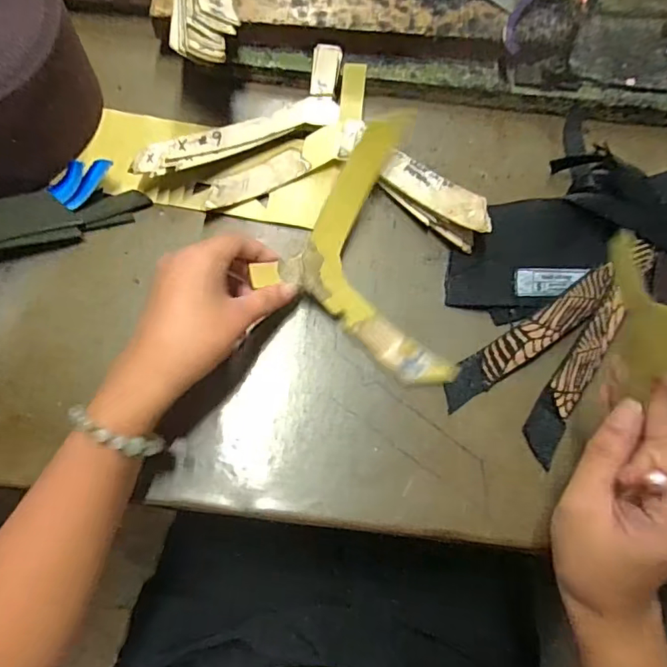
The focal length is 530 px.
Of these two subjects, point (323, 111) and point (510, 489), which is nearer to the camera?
point (510, 489)

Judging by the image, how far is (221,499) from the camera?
0.342 metres

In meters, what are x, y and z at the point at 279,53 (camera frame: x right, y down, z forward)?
(-0.045, -0.223, 0.429)

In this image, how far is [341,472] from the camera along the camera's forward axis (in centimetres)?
35.6

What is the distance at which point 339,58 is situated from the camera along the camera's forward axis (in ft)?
1.365

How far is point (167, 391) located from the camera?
0.967ft

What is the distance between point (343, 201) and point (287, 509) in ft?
0.720

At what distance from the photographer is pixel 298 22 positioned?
0.419m

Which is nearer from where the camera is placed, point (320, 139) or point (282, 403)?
point (282, 403)

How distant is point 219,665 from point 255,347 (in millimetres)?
263

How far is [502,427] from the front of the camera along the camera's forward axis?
374mm

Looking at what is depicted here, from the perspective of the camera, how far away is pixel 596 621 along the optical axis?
0.945ft

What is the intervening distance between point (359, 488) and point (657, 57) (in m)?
0.422

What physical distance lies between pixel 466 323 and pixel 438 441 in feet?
0.295

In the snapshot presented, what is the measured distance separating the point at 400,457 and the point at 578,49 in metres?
0.361

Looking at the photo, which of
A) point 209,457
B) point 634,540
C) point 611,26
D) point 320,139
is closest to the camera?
point 634,540

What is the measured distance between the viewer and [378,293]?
1.304 ft

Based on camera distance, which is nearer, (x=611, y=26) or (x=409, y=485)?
(x=409, y=485)

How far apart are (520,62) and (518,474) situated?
32.1 centimetres

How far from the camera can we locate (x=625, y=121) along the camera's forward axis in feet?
1.483

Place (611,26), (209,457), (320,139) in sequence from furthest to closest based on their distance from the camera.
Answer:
(611,26) > (320,139) > (209,457)

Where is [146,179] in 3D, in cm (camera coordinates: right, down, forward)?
(-14.6, -11.9, 40.4)

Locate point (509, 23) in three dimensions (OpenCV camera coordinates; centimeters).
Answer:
(13.1, -23.4, 42.5)
